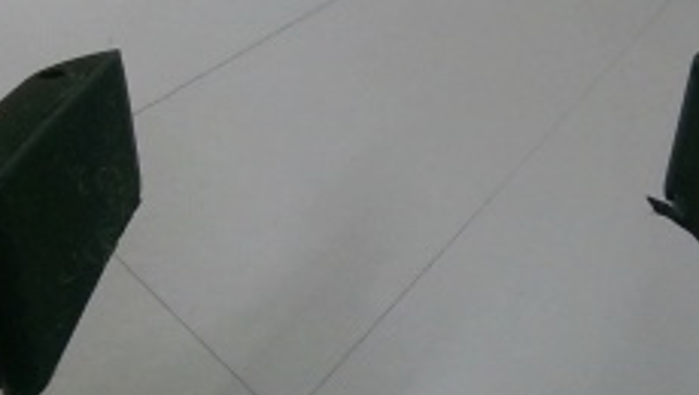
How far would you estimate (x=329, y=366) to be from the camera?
149 millimetres

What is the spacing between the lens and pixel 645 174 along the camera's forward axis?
21.3cm

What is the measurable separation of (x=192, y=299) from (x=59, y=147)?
7.8 cm

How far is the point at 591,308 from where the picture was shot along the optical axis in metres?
0.175

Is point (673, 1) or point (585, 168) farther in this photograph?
point (673, 1)

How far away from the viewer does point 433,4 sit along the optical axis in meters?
0.244

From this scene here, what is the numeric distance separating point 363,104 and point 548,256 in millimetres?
71

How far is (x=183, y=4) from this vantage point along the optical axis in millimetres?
211

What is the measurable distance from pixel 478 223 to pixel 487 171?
0.81 inches

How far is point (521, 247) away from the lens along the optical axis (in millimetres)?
182

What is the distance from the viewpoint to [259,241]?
16.4 centimetres

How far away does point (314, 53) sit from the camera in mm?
211

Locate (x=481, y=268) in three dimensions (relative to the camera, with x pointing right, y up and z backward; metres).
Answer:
(0.035, -0.019, -0.175)

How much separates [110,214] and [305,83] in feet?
0.382

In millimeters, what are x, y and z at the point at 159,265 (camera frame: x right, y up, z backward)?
(-44, -16, -154)

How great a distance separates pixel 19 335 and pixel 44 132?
23 mm

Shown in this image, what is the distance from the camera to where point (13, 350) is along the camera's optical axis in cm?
7.3

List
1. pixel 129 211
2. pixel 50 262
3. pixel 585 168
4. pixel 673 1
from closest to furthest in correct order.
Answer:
pixel 50 262 → pixel 129 211 → pixel 585 168 → pixel 673 1

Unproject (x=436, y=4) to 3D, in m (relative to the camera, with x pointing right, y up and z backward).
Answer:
(0.033, 0.073, -0.244)

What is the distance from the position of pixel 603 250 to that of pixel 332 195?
79mm

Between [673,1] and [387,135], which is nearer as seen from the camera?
[387,135]

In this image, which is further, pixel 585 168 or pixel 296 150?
pixel 585 168

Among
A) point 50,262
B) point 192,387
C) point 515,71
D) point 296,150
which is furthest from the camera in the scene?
point 515,71
